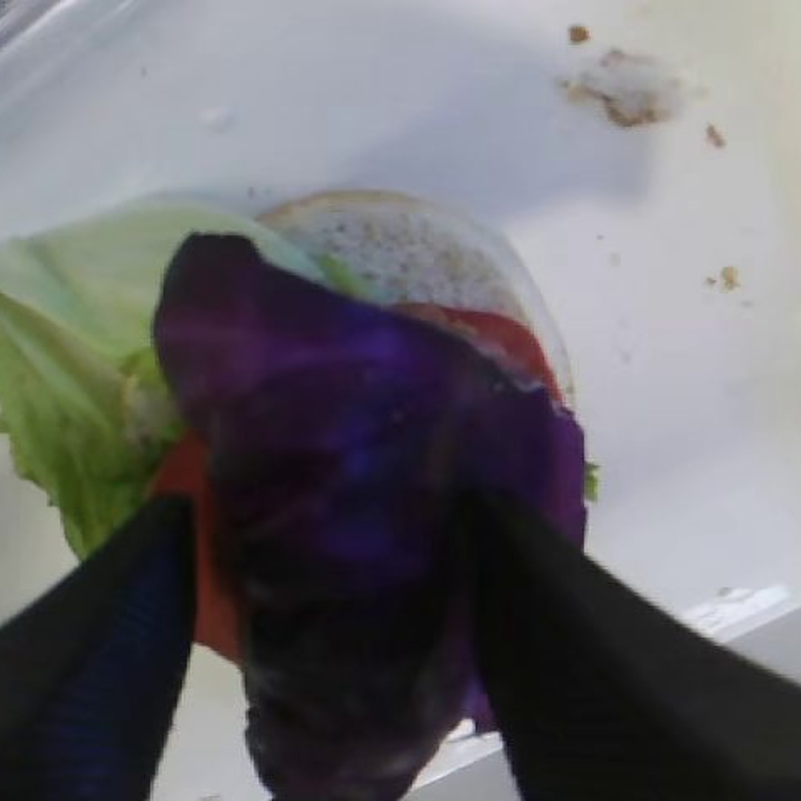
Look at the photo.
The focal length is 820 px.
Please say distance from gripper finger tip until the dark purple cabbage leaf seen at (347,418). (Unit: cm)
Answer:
2.8
